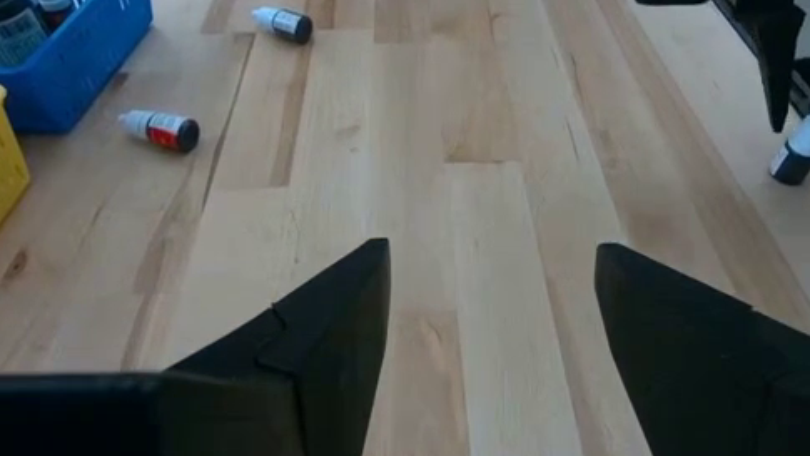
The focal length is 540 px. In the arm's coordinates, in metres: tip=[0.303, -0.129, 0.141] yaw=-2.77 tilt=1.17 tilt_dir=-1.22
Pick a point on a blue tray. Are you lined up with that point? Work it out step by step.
Blue tray: pixel (57, 82)
Spot straight below the gripper: below the picture
Offset right in the picture ≈ -0.228 m
Offset up in the picture ≈ 0.190 m
Picture right, in the arm's axes = (cos(yaw), sin(yaw)) = (cos(-2.77), sin(-2.77)) = (-0.932, -0.363)
Picture up, in the arm's axes = (-sin(yaw), cos(yaw)) = (0.363, -0.932)
Move = offset right × picture right + offset up × picture up = -0.228 × (-0.932, -0.363) + 0.190 × (0.363, -0.932) = (0.281, -0.094) m
Goal = tip + move = (0.303, -0.129) + (0.281, -0.094) = (0.584, -0.223) m
Distance to move = √(0.281² + (-0.094)²) = 0.296 m
Lined up (within 0.02 m)? 0.296 ≥ 0.02, so no
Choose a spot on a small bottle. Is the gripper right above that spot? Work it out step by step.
Small bottle: pixel (802, 149)
Spot straight below the gripper: below the picture
Offset right in the picture ≈ 0.185 m
Offset up in the picture ≈ 0.151 m
Picture right, in the arm's axes = (cos(yaw), sin(yaw)) = (cos(-2.77), sin(-2.77)) = (-0.932, -0.363)
Picture up, in the arm's axes = (-sin(yaw), cos(yaw)) = (0.363, -0.932)
Move = offset right × picture right + offset up × picture up = 0.185 × (-0.932, -0.363) + 0.151 × (0.363, -0.932) = (-0.118, -0.208) m
Goal = tip + move = (0.303, -0.129) + (-0.118, -0.208) = (0.185, -0.337) m
Distance to move = √((-0.118)² + (-0.208)²) = 0.239 m
Lined up (within 0.02 m)? 0.239 ≥ 0.02, so no
